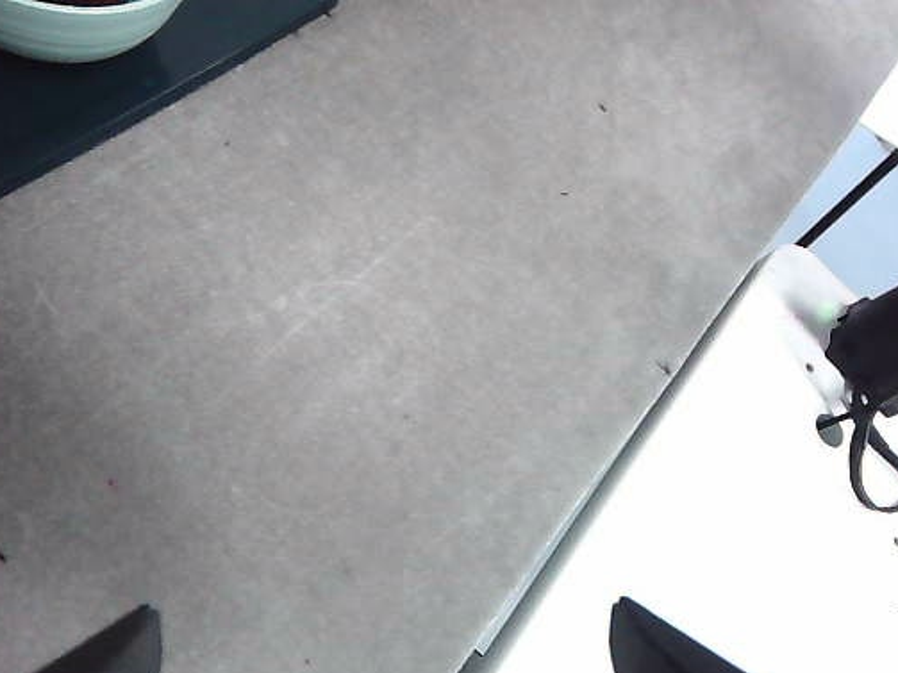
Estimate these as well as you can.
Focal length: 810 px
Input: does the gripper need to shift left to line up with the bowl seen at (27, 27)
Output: Yep
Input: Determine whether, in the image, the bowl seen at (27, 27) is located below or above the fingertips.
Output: Above
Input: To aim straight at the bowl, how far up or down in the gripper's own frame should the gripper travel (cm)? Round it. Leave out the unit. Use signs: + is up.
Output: +10
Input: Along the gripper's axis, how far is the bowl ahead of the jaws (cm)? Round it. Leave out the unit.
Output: 22
